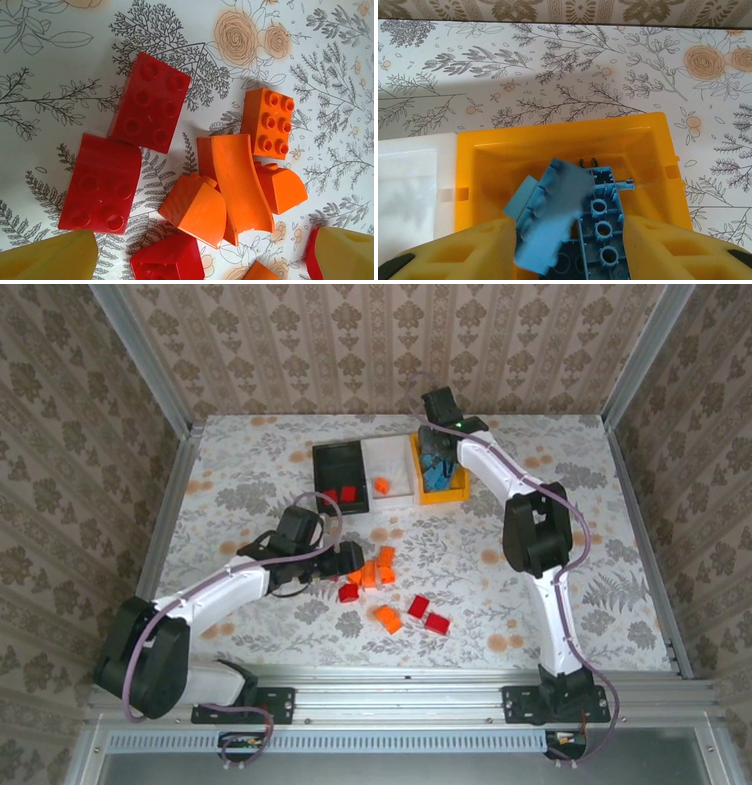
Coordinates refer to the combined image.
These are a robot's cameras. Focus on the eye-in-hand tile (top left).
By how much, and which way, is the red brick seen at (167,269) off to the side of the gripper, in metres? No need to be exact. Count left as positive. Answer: 0.02
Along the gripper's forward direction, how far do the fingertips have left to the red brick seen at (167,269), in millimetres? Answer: 25
